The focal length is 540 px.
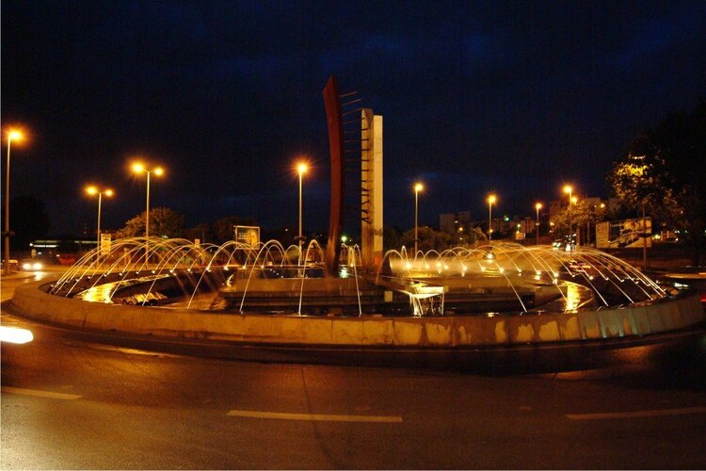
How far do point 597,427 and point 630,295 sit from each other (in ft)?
55.2

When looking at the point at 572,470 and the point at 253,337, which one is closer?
the point at 572,470

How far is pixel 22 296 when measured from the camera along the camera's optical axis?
15758mm

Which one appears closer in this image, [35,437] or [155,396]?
[35,437]

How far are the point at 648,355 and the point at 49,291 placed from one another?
17.5 metres

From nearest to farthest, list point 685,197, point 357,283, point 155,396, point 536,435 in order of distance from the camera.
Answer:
point 536,435
point 155,396
point 357,283
point 685,197

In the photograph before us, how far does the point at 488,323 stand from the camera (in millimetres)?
10836

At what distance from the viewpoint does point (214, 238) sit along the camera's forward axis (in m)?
72.5

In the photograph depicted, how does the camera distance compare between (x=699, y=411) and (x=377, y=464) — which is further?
(x=699, y=411)

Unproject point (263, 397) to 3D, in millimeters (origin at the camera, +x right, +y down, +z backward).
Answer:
(-1215, 2182, -7320)

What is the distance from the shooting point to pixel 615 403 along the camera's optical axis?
7133 mm

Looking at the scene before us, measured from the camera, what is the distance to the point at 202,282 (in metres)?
28.3

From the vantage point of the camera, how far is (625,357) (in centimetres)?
1008

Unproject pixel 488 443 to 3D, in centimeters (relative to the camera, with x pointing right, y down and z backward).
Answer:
(140, 215, -561)

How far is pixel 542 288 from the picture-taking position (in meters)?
20.0

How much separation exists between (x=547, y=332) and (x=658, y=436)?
537cm

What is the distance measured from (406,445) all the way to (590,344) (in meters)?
7.02

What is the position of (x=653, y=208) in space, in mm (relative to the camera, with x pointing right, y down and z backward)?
(21531, -1921, -38781)

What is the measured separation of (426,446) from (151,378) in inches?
189

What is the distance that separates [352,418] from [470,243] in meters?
55.5

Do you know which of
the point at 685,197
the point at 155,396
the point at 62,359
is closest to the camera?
the point at 155,396

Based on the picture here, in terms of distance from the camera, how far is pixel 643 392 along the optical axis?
7730 millimetres

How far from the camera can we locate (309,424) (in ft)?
20.2
